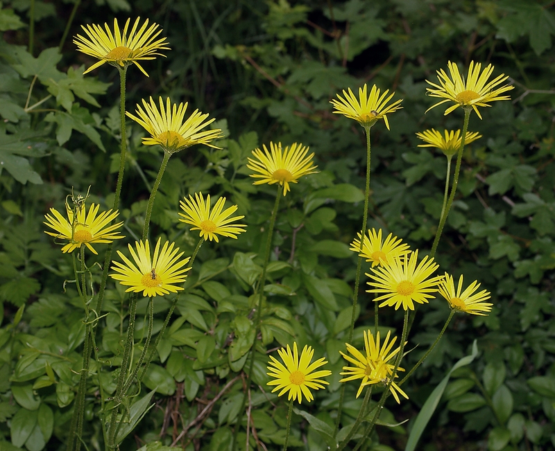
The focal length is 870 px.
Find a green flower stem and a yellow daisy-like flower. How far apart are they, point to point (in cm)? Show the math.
Green flower stem: pixel (359, 269), depth ≈ 56.0 cm
Yellow daisy-like flower: pixel (121, 43), depth ≈ 54.6 cm
Difference across the image ≈ 20.8 cm
Depth difference = 56.0 - 54.6 = 1.4 cm
Straight-line distance = sqrt(difference across the image^2 + depth difference^2) = sqrt(20.8^2 + 1.4^2) = 20.8 cm
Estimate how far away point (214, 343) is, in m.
0.653
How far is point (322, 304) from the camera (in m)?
0.702
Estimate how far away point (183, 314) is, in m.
0.663
